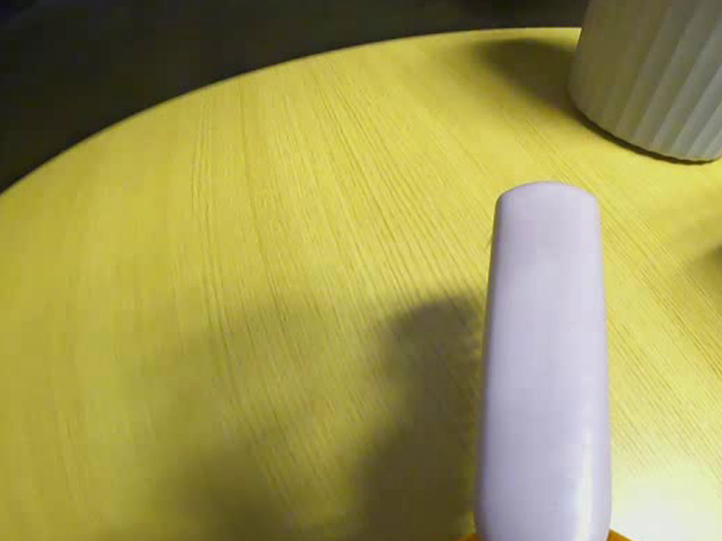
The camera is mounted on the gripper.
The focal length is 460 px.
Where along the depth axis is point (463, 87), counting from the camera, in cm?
Maybe 32.2cm.
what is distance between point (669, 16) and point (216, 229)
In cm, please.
My estimate is 30.3cm.
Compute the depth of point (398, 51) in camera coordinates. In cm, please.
Around 37.3cm.
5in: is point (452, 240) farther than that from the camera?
Yes.
